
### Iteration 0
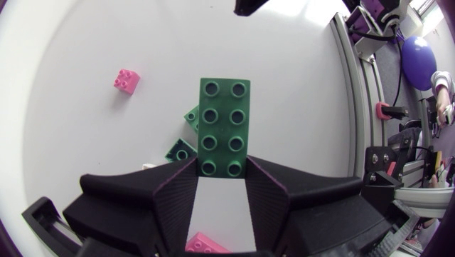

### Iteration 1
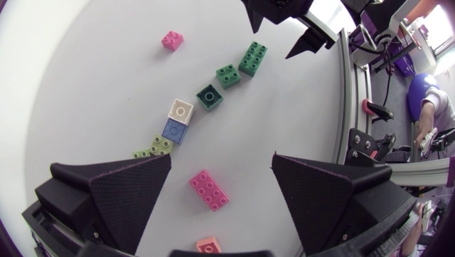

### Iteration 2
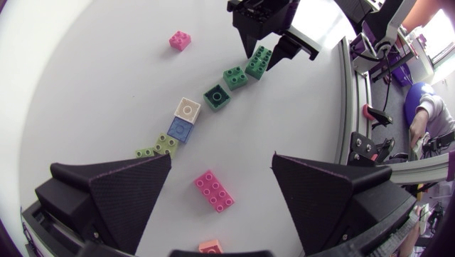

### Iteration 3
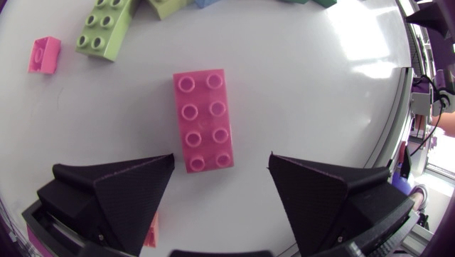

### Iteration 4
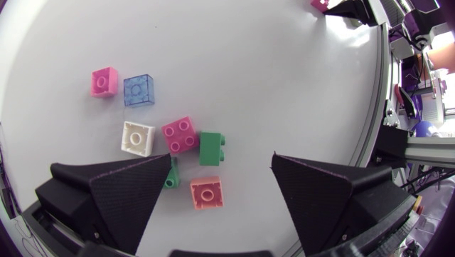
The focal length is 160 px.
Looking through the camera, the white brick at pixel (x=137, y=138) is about 16 centimetres away.
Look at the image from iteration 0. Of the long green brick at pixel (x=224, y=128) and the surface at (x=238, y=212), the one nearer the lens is the long green brick at pixel (x=224, y=128).
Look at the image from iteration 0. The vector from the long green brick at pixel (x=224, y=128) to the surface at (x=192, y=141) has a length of 12 centimetres.
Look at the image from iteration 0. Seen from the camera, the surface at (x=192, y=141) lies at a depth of 21 centimetres.
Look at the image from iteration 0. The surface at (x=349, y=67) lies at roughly 21 centimetres from the camera.
